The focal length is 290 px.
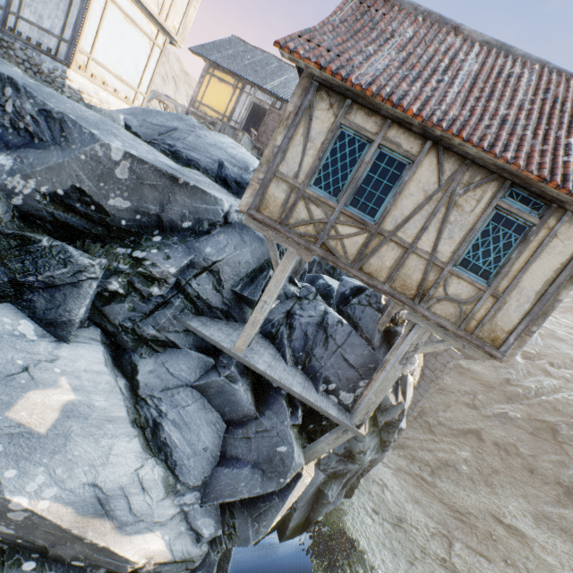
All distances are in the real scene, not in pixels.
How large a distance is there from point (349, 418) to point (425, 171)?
5683mm

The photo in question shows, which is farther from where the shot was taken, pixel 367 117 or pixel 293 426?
pixel 293 426

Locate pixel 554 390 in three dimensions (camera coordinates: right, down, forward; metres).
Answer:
(23.38, 9.10, 24.98)

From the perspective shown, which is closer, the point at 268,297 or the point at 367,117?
the point at 367,117

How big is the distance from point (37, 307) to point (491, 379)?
103ft

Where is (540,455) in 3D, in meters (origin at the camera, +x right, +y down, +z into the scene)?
(16.71, 11.11, 18.86)

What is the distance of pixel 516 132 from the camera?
5.21 metres

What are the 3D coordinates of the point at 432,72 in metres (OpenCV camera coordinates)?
(2.98, -4.36, 5.83)

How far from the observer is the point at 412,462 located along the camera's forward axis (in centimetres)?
1788

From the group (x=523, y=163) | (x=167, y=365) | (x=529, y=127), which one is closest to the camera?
(x=523, y=163)

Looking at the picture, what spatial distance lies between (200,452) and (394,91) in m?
8.53

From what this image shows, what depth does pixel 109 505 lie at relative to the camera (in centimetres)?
509

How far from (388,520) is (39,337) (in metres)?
15.9

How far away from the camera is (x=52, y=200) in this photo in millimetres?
5562

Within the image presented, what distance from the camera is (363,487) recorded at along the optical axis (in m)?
14.8

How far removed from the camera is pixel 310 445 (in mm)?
7199

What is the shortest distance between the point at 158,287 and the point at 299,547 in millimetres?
11159

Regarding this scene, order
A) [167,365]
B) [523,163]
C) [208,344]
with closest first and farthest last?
[523,163] → [167,365] → [208,344]

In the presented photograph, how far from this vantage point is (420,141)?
5410 mm

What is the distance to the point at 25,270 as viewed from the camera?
5293 mm

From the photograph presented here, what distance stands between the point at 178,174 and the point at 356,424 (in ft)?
23.0

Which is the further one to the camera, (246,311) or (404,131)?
(246,311)

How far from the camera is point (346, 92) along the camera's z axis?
18.0 feet
